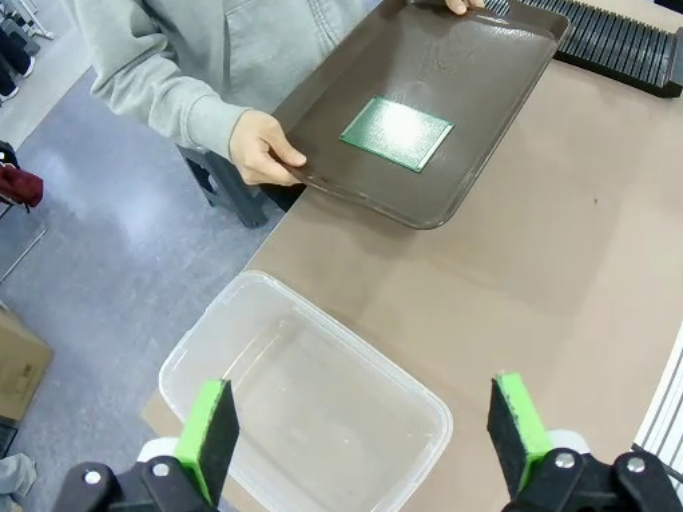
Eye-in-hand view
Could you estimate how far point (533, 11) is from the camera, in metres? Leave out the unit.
0.573
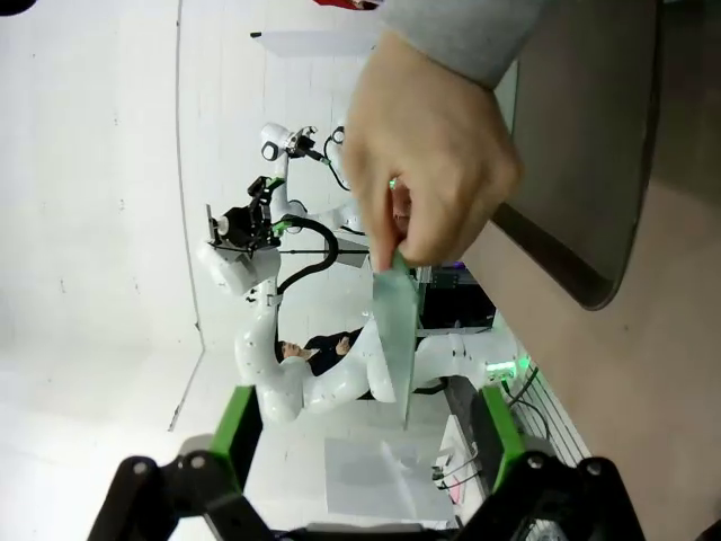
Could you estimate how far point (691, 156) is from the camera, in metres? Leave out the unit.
0.301
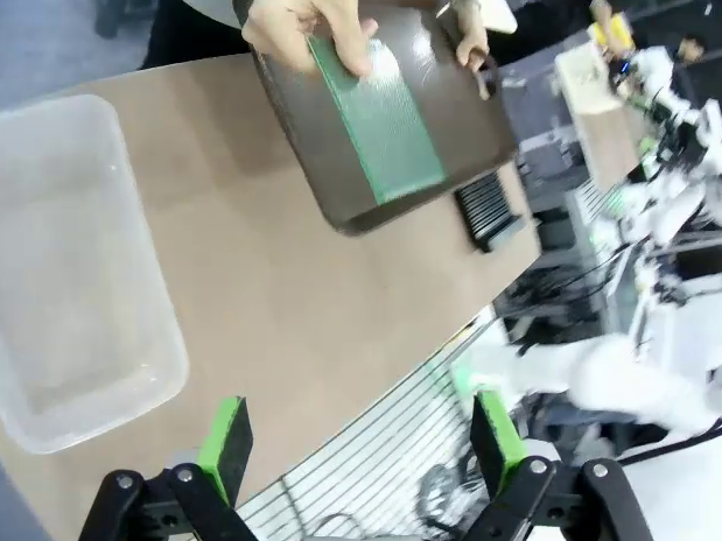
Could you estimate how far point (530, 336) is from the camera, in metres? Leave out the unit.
2.371
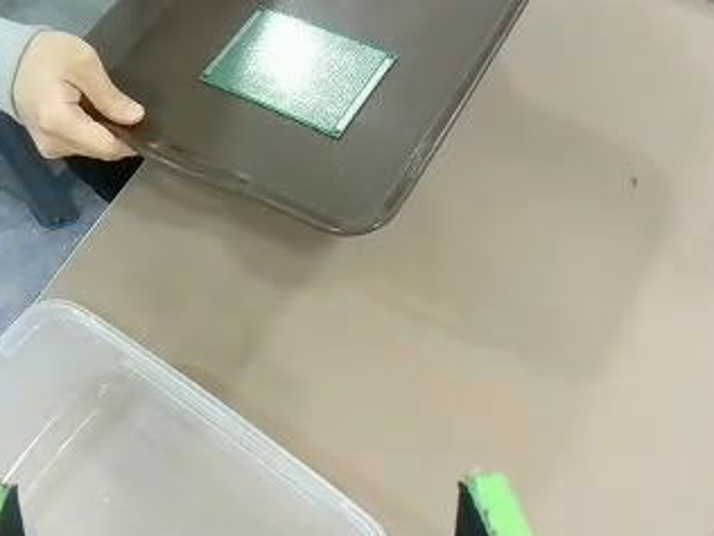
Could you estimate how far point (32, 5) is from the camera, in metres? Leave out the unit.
0.647
